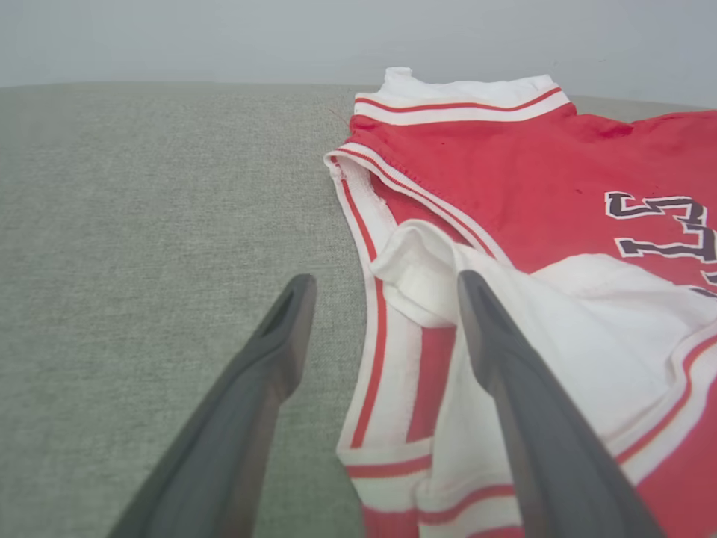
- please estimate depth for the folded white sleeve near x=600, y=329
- ~12.7 cm.
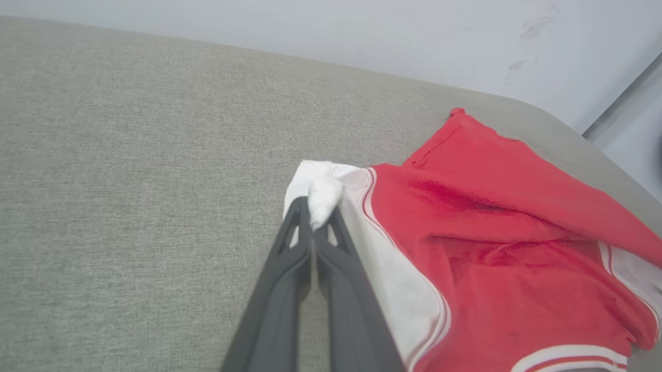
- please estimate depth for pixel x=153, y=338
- ~15.2 cm.
